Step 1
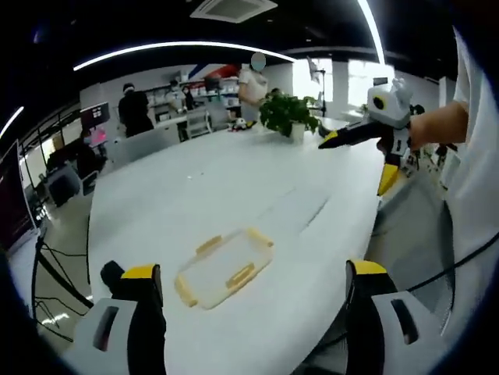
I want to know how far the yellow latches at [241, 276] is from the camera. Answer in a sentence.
Relative to the camera, the yellow latches at [241, 276] sit at a depth of 245 millimetres.
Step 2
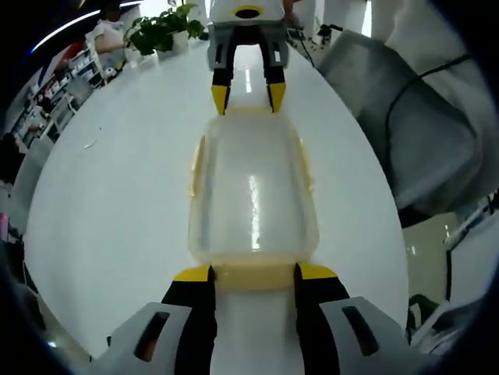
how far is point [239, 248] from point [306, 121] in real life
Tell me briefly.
Point [306, 121] and point [239, 248] sit about 213 millimetres from each other.
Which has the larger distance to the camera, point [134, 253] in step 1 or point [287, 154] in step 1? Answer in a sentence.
Of point [134, 253] in step 1 and point [287, 154] in step 1, the more remote from the camera is point [287, 154] in step 1.
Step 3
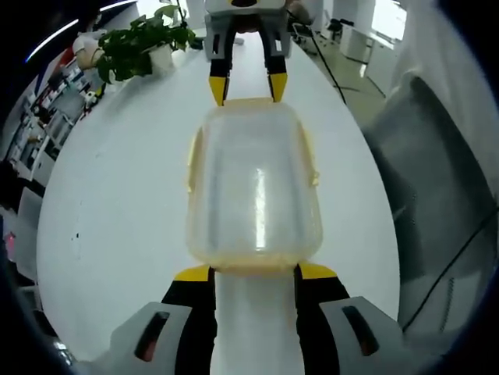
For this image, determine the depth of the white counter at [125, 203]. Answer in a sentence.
In camera coordinates, the white counter at [125, 203] has a depth of 215 millimetres.
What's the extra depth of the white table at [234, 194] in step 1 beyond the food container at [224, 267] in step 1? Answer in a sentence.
The white table at [234, 194] in step 1 sits deeper in the scene than the food container at [224, 267] in step 1, by 206 millimetres.
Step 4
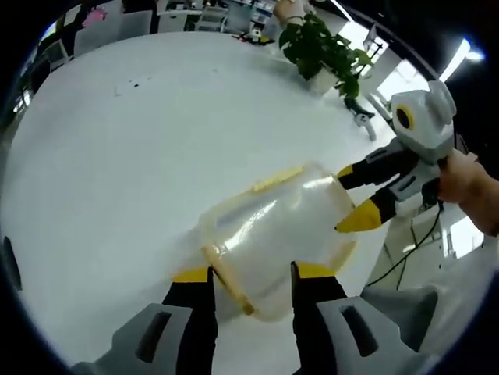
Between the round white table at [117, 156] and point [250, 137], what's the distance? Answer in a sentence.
Between the round white table at [117, 156] and point [250, 137], the distance is 218 millimetres.
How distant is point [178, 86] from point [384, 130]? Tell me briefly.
distance from point [384, 130] to point [178, 86] is roughly 1291 millimetres
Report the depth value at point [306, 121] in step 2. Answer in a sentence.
The estimated depth of point [306, 121] in step 2 from the camera is 243 millimetres.
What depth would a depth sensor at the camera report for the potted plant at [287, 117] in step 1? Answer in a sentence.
The camera sees the potted plant at [287, 117] in step 1 at a depth of 817 millimetres.
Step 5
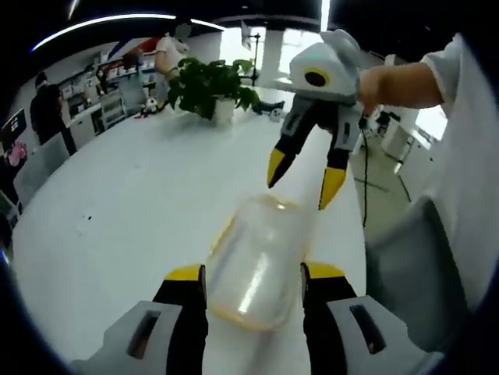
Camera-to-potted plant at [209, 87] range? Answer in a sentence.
From the look of it, the potted plant at [209, 87] is 481 millimetres from the camera.
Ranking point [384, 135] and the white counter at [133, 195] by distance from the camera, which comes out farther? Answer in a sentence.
Of point [384, 135] and the white counter at [133, 195], the more distant from the viewpoint is point [384, 135].
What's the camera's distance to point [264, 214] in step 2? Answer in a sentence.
From the lens, point [264, 214] in step 2 is about 153 millimetres away.
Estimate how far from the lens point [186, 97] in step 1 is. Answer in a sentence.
The camera is separated from point [186, 97] in step 1 by 3849 millimetres.
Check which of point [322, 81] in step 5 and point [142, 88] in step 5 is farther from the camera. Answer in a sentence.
In terms of distance to the camera, between point [322, 81] in step 5 and point [142, 88] in step 5 the larger belongs to point [142, 88] in step 5.
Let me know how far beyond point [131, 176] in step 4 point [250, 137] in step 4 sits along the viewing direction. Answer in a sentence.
Subtracting the depth of point [131, 176] in step 4 from that of point [250, 137] in step 4 gives 104 millimetres.
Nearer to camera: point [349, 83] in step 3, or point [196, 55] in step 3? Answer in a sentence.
For point [349, 83] in step 3 versus point [196, 55] in step 3, closer to the camera is point [196, 55] in step 3.
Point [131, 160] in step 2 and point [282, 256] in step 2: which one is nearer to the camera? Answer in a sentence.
Of point [131, 160] in step 2 and point [282, 256] in step 2, the camera is closer to point [282, 256] in step 2.
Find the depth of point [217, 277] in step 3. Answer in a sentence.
From the lens, point [217, 277] in step 3 is about 168 millimetres away.
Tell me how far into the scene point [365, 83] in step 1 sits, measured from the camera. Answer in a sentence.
The distance between the lens and point [365, 83] in step 1 is 3536 millimetres.
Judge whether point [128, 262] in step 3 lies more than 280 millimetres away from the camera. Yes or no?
No.
